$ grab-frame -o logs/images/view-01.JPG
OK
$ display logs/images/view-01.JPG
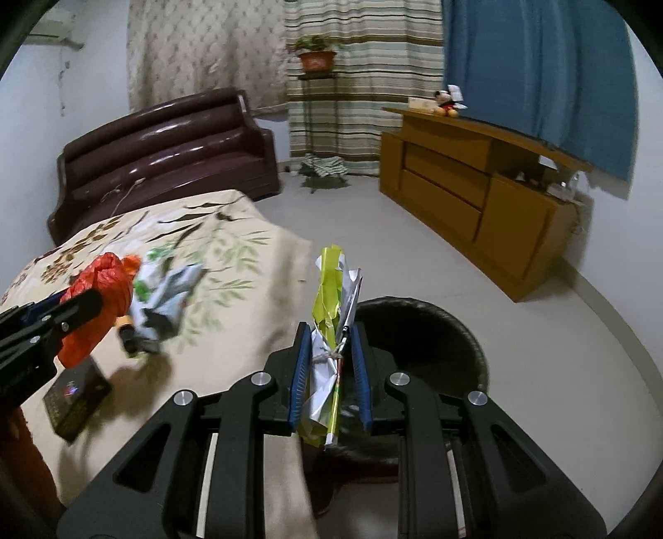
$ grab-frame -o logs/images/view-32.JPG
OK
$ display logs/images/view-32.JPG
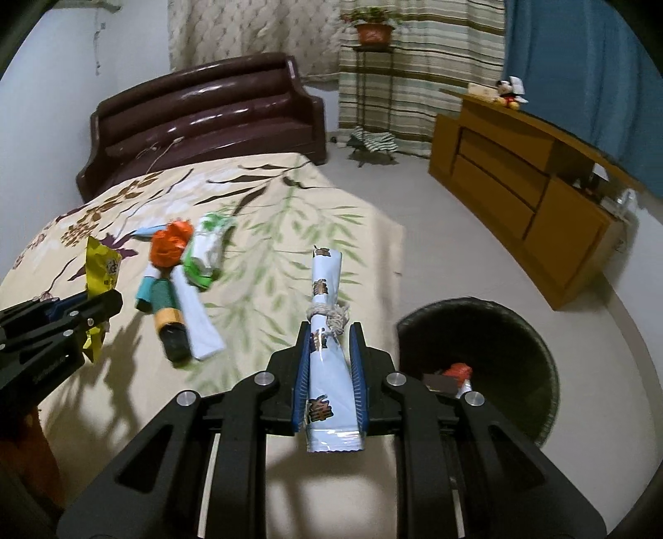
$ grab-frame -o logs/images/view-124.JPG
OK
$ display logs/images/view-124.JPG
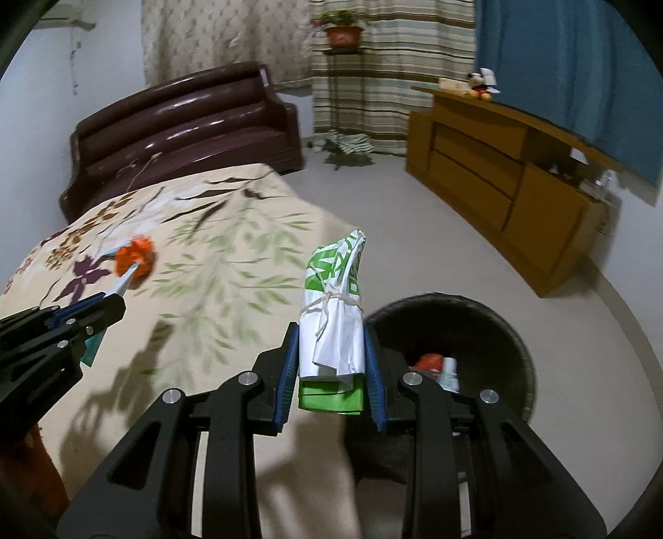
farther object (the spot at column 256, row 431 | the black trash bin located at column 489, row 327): The black trash bin located at column 489, row 327
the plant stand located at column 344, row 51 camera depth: 136 centimetres
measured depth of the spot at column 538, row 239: 83 centimetres
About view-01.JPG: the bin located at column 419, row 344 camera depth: 38 centimetres
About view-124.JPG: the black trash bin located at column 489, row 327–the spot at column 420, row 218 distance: 115 centimetres
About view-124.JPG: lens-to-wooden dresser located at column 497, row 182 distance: 99 centimetres
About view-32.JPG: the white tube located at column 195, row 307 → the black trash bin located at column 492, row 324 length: 36 centimetres
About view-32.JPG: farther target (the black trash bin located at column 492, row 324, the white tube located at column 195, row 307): The black trash bin
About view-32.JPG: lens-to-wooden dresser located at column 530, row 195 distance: 88 centimetres
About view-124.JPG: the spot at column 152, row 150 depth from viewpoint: 150 centimetres
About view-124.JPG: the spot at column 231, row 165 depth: 157 centimetres
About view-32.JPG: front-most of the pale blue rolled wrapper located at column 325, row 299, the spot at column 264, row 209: The pale blue rolled wrapper located at column 325, row 299
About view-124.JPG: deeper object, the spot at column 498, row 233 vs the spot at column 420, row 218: The spot at column 420, row 218
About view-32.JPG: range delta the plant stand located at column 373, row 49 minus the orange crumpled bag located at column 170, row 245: 113 centimetres
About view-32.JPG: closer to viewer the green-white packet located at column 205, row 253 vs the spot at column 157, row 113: The green-white packet located at column 205, row 253
